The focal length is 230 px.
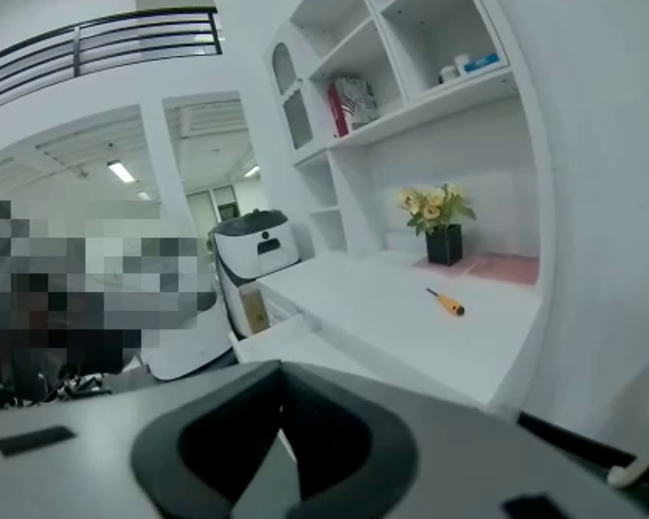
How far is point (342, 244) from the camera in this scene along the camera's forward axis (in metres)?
1.37

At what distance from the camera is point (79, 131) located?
4.934ft

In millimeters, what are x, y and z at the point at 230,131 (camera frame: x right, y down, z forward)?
(-1379, -1964, 3088)

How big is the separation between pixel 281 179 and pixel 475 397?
6.125 ft

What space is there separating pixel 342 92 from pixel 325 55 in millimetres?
285

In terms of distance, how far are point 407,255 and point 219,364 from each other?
135.2 cm

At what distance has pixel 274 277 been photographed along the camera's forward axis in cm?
110.7

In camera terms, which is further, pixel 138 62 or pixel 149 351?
pixel 138 62

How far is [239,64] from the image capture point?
171.1 cm

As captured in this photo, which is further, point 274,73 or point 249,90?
point 249,90

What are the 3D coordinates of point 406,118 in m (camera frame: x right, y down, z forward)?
(0.283, -0.460, 0.703)

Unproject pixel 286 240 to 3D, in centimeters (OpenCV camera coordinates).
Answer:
(-26.6, -13.6, 162.2)

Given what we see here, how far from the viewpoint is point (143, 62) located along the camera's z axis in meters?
1.36

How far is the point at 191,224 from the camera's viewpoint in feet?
6.28

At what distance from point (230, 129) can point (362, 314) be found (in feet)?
11.54

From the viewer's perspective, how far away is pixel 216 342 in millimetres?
1432

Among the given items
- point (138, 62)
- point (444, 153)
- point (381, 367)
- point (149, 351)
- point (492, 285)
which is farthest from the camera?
point (138, 62)

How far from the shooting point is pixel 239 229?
146.3 centimetres

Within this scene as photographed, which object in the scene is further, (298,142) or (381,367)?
(298,142)

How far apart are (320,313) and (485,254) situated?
61.7 cm

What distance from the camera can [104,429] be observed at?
0.04m

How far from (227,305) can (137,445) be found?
1760 mm

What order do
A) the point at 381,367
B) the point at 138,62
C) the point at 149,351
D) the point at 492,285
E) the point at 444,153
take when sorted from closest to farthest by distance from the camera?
the point at 381,367 → the point at 492,285 → the point at 444,153 → the point at 149,351 → the point at 138,62
